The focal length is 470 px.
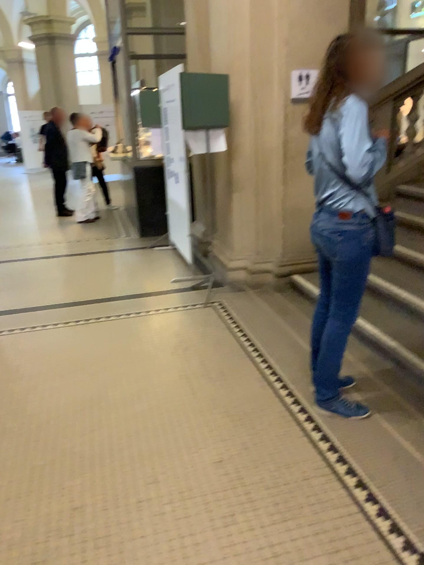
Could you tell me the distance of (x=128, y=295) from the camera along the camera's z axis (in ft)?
13.8

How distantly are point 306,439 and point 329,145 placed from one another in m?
1.38

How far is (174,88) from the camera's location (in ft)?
11.7

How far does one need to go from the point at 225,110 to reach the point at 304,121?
1846 millimetres

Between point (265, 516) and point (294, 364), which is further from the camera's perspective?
point (294, 364)

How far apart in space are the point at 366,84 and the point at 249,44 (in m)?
2.01

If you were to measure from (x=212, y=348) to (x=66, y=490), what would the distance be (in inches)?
56.5

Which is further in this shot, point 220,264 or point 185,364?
point 220,264

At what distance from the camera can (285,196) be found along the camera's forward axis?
3973 millimetres

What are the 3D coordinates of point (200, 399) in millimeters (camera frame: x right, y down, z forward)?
(-67, 670, 2625)

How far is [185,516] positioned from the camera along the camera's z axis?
6.03 ft

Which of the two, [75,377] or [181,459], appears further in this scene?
[75,377]

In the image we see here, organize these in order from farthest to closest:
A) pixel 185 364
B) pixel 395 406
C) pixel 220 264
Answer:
pixel 220 264 → pixel 185 364 → pixel 395 406

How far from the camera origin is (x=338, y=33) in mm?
3686

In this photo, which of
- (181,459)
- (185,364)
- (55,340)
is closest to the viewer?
(181,459)

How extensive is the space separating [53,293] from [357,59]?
10.8ft

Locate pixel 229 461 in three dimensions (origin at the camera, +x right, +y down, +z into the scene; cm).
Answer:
(8, 83, 213)

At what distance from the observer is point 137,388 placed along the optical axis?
2.76m

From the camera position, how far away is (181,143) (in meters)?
3.96

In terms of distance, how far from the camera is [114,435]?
2.34 m

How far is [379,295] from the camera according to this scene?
3.41 m

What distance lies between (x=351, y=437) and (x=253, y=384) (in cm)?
68

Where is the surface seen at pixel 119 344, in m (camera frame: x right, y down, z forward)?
(-0.67, 0.45, 3.33)
